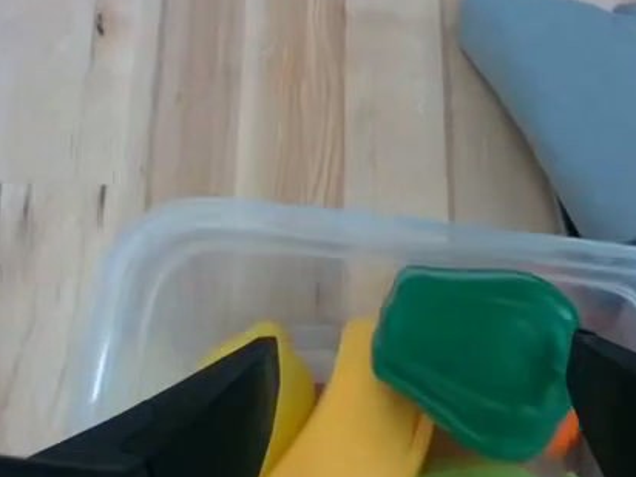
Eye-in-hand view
Across and up/down, how far is the dark green ribbed toy at pixel [477, 326] from where the TCP is pointing? Answer: Right: 0.015 m, up: 0.001 m
Guess how far the dark green ribbed toy at pixel [477, 326] is from the lens. Answer: Roughly 0.121 m
